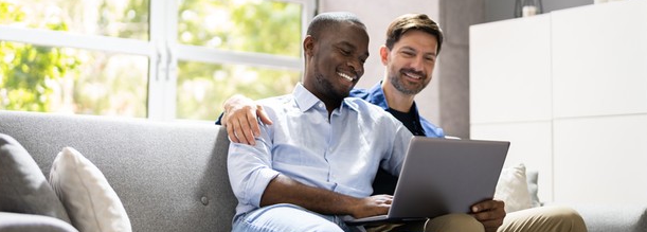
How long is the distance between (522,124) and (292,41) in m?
1.77

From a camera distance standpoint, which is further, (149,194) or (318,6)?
(318,6)

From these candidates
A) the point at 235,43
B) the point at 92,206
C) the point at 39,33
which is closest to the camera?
the point at 92,206

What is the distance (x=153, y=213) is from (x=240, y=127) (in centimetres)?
31

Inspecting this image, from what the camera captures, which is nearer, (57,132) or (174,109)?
(57,132)

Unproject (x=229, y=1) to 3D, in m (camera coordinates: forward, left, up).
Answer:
(5.35, 0.58, 0.71)

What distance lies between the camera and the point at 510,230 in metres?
2.37

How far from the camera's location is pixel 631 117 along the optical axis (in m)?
3.96

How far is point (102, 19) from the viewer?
4813 millimetres

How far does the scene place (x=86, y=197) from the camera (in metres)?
1.80

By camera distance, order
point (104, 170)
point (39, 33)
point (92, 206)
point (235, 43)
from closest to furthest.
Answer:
1. point (92, 206)
2. point (104, 170)
3. point (39, 33)
4. point (235, 43)

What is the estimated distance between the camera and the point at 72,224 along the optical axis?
5.90ft

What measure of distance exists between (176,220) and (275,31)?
135 inches

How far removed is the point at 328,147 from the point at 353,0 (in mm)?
3225

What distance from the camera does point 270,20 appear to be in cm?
546

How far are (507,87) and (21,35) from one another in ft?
8.37

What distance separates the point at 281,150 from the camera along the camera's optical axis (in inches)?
88.6

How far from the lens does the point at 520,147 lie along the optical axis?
4452mm

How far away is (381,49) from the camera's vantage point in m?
2.95

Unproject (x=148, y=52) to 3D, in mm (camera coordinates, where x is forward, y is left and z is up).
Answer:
(4919, 995, 362)

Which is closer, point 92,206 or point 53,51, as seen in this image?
point 92,206

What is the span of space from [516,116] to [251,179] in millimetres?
2682

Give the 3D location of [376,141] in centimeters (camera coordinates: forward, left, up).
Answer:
(239, -15, -7)
